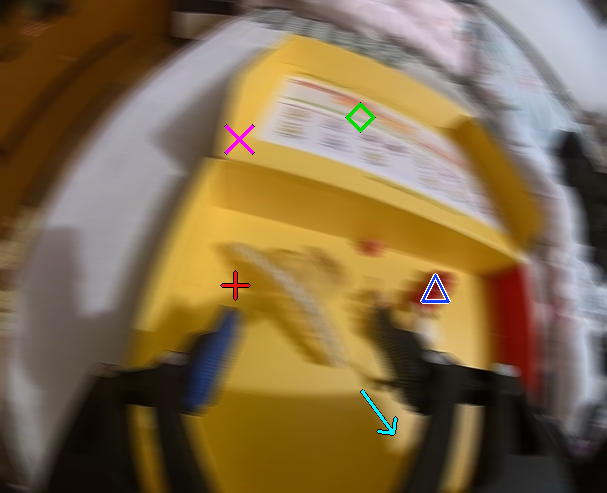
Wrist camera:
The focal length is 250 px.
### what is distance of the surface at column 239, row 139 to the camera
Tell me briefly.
Looks like 16.2 cm.

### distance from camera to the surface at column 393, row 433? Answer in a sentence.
It's roughly 14.0 cm from the lens.

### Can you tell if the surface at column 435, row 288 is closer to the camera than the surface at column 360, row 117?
Yes.

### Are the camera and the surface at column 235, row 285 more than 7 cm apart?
Yes.

